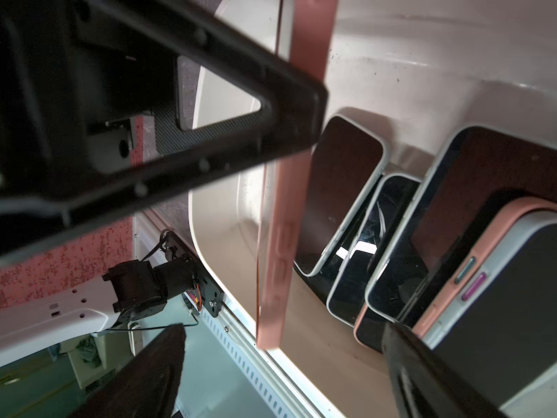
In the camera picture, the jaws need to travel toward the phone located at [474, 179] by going up.
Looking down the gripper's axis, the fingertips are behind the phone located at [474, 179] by 3 inches.
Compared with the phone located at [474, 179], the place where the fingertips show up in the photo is lower.
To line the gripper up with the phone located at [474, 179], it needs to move 5 inches to the right.
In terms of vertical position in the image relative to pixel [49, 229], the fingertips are further down.
